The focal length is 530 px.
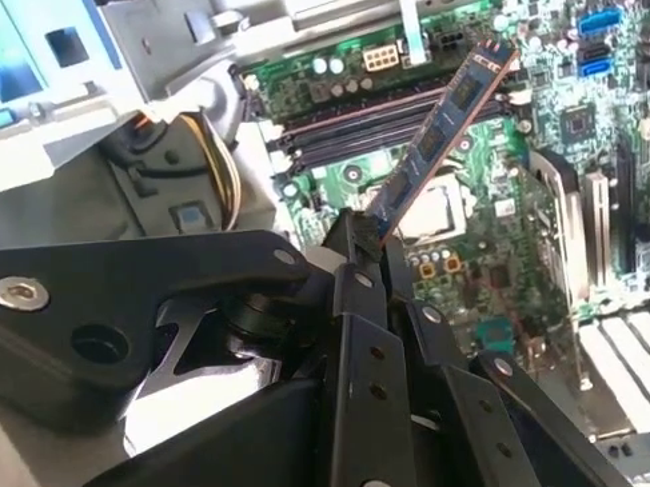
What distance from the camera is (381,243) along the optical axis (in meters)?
0.150

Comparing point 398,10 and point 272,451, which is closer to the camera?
point 272,451

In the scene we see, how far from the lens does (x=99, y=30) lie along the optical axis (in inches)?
6.90

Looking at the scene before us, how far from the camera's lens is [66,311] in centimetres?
7.1

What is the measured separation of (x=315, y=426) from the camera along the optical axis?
0.257 ft

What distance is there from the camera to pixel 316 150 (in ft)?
1.112

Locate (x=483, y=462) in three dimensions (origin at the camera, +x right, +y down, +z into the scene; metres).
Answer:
(0.023, 0.032, 0.074)

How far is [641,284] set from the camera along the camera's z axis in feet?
1.254

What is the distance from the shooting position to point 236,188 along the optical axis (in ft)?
1.159

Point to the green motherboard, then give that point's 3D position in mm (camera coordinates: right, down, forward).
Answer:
(509, 219), at (129, -17, 364)

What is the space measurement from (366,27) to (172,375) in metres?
0.279

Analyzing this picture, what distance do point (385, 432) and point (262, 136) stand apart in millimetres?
293

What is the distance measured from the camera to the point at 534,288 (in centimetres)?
38.8

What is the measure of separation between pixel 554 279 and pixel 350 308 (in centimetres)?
25.4

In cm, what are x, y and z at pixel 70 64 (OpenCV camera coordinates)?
(-8.4, -5.9, 17.9)

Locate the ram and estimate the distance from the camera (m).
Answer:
(450, 127), 0.144 m

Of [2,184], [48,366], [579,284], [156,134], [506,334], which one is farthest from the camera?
[506,334]

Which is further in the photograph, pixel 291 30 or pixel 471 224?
pixel 471 224

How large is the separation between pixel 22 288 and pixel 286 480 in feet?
0.141
